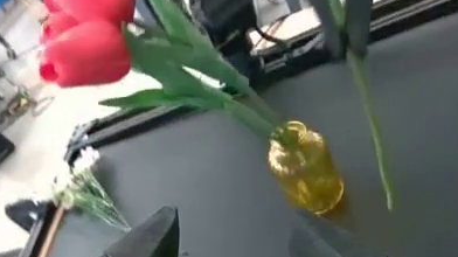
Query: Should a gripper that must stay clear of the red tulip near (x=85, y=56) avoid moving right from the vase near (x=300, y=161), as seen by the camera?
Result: No.
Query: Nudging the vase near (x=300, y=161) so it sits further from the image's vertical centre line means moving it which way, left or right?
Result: Right.
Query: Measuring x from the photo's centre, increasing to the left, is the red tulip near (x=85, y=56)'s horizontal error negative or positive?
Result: Positive.
